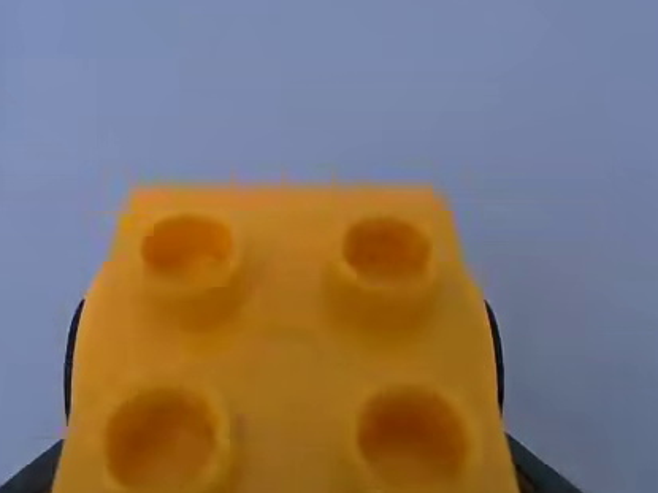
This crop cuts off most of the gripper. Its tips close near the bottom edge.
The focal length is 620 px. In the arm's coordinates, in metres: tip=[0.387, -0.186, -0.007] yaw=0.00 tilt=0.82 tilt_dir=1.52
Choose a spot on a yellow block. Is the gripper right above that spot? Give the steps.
Yellow block: pixel (283, 349)
Spot straight below the gripper: (287, 471)
Error right in the picture ≈ -0.002 m
Error up in the picture ≈ 0.012 m
Picture right, in the arm's axes = (cos(yaw), sin(yaw)) = (cos(0.00), sin(0.00)) = (1.000, 0.000)
Picture up, in the arm's axes = (-sin(yaw), cos(yaw)) = (0.000, 1.000)
Move = error right * picture right + error up * picture up = -0.002 * (1.000, 0.000) + 0.012 * (0.000, 1.000) = (-0.002, 0.012) m
Target = tip + move = (0.387, -0.186) + (-0.002, 0.012) = (0.385, -0.174) m
Distance to move = sqrt((-0.002)^2 + 0.012^2) = 0.012 m
Lined up (within 0.02 m)? 0.012 < 0.02, so yes
